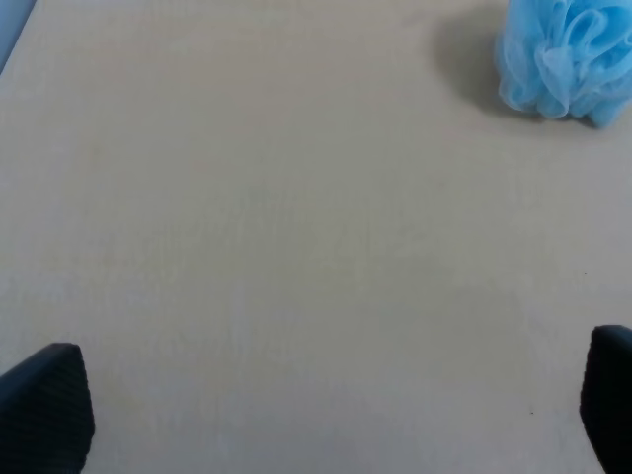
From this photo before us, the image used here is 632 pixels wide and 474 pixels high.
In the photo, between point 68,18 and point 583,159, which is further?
point 68,18

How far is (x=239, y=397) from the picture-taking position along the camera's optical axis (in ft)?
1.189

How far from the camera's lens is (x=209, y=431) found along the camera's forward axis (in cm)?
35.1

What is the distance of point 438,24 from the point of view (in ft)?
1.825

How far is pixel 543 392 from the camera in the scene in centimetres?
37.5

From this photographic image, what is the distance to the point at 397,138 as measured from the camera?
479 mm

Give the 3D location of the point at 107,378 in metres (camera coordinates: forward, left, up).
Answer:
(0.364, 0.127, -0.084)

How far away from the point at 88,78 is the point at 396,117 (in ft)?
0.828

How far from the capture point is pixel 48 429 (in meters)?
0.104

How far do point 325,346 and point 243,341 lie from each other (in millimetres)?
52

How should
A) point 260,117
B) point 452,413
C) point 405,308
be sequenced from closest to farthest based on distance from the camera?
1. point 452,413
2. point 405,308
3. point 260,117

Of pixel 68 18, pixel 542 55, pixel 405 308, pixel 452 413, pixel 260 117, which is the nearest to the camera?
pixel 452 413

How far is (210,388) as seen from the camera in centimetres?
36.4

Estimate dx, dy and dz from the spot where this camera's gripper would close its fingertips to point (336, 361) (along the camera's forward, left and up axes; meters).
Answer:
(0.257, -0.007, -0.049)

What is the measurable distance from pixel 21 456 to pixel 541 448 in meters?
0.328

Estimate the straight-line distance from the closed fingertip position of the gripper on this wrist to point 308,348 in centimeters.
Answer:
26.5

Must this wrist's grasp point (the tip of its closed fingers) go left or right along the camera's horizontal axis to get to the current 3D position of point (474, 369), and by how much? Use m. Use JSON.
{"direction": "right", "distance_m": 0.094}

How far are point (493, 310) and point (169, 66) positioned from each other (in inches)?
12.78

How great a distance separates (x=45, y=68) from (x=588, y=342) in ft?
1.507

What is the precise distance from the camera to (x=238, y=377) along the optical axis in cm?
36.8

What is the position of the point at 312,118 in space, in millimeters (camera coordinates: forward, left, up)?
(485, 5, 96)

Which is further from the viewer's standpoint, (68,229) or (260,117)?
(260,117)

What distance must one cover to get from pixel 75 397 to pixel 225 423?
0.252 meters

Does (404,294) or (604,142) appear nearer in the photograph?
(404,294)

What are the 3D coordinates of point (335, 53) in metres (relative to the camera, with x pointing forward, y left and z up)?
(0.527, -0.014, 0.161)

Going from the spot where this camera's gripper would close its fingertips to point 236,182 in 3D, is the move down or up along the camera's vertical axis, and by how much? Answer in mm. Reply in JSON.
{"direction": "up", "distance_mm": 70}

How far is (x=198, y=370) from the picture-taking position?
37.0 centimetres
